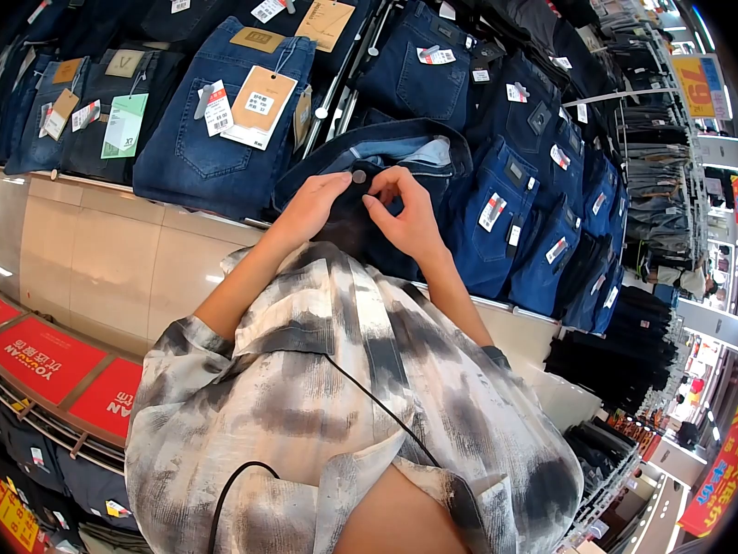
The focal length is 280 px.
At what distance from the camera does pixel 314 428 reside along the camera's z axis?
17.2 centimetres

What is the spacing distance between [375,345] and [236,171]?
348mm

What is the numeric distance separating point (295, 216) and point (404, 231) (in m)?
0.132

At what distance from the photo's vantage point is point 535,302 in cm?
79.4

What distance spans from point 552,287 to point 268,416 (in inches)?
38.12

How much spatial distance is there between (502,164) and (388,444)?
65.1 cm

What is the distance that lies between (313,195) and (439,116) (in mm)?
429

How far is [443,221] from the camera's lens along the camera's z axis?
634 millimetres

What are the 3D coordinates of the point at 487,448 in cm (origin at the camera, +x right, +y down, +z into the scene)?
(9.5, 13.4, 17.8)

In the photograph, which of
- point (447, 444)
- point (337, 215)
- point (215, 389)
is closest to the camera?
point (447, 444)

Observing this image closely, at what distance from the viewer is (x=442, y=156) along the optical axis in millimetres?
483

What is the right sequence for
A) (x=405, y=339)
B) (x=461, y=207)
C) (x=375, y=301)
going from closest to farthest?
(x=405, y=339) < (x=375, y=301) < (x=461, y=207)

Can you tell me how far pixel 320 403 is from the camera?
19.0 cm

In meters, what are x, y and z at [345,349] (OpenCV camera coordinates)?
(-0.020, 0.063, 0.240)

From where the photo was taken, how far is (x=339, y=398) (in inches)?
7.74

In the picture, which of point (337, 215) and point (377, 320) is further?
point (337, 215)

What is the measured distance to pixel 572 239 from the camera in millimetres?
757

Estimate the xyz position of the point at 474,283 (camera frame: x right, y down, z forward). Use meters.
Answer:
(0.263, 0.015, 0.676)

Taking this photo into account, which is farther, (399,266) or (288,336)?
(399,266)

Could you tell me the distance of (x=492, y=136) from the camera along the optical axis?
58.8 centimetres

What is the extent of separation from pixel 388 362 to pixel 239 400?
5.02 inches

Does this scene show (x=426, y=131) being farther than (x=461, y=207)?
No

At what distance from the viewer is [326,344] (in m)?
0.241
